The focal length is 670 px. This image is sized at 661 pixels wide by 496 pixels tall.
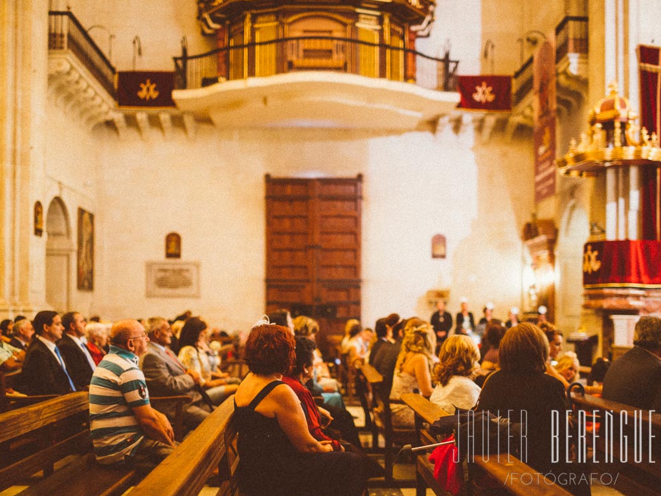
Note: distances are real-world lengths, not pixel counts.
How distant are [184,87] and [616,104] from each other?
29.9 ft

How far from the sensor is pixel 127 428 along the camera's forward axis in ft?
12.6

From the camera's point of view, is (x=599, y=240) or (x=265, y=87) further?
(x=265, y=87)

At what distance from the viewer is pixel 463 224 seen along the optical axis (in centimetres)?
1587

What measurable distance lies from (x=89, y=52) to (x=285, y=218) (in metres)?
5.49

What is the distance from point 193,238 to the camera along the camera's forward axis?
15.7m

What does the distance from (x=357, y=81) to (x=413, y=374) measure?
8970mm

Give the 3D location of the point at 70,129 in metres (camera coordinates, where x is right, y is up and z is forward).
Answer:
(-5.41, 2.46, 13.86)

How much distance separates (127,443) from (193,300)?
11.9 metres

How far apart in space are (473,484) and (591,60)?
9.90 m

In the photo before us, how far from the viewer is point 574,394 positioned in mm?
4712

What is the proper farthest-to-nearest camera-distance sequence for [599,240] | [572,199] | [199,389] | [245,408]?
[572,199] > [599,240] > [199,389] > [245,408]

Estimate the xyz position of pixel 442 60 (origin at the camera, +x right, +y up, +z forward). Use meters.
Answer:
(2.44, 4.08, 14.57)

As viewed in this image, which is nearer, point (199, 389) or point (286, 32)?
point (199, 389)

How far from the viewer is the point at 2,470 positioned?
137 inches

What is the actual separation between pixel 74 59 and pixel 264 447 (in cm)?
1101

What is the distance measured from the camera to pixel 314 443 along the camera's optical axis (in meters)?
3.31

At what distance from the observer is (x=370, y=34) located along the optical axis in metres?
14.6

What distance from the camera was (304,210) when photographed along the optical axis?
15.6 metres

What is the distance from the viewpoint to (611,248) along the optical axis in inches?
385

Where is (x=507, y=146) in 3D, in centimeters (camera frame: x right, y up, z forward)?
(421, 243, 1599)

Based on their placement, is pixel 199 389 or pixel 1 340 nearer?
pixel 199 389

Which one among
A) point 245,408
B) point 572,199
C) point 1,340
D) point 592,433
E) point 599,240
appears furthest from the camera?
point 572,199
